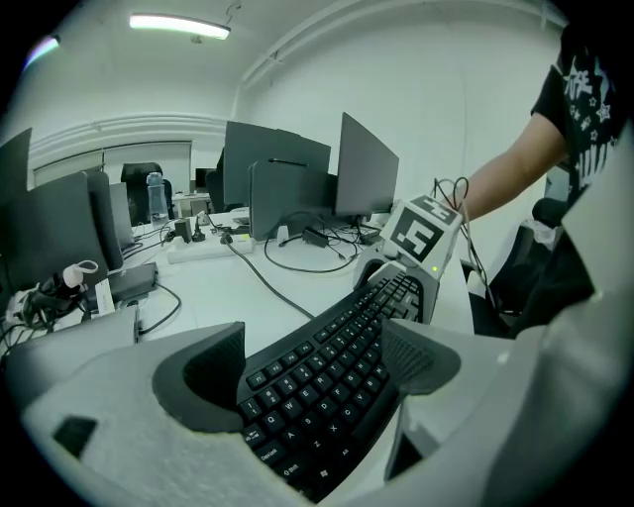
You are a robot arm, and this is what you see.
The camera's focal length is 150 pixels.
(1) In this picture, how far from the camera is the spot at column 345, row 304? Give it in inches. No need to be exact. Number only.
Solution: 9
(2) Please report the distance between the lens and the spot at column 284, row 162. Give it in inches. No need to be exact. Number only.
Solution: 22
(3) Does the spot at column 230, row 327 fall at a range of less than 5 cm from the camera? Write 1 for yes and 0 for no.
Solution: 0
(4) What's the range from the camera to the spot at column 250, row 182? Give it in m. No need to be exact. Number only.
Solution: 0.38
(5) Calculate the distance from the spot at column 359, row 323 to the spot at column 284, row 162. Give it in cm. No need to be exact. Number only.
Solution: 64
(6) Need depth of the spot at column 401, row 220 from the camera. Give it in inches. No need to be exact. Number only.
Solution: 6
